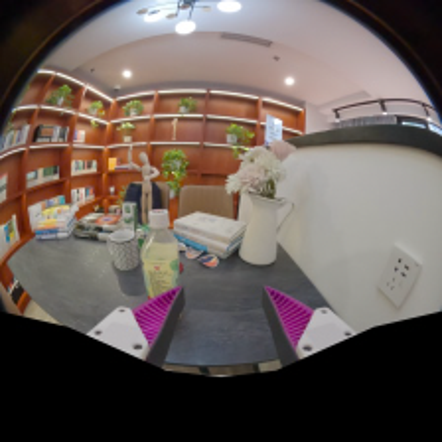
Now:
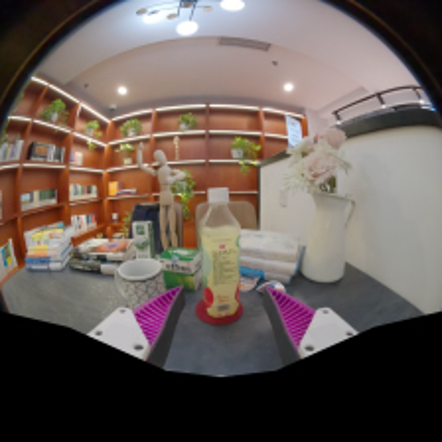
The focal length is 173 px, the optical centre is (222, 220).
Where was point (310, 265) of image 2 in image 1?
[244, 249]
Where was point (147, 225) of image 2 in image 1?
[131, 207]
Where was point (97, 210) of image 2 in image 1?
[96, 183]
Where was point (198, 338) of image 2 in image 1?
hidden
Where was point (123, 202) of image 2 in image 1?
[120, 176]
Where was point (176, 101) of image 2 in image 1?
[178, 85]
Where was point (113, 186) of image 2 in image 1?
[112, 161]
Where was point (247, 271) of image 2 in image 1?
[195, 245]
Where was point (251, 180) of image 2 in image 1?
hidden
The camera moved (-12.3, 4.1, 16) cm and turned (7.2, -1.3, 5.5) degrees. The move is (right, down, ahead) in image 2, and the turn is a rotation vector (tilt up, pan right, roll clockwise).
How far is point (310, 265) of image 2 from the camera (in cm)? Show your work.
Match in image 1: (244, 249)
Lens distortion: too large to triangulate
Depth ≈ 37.1 cm
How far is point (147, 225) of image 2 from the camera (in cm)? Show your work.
Match in image 1: (131, 207)
Lens distortion: too large to triangulate
Depth ≈ 44.9 cm
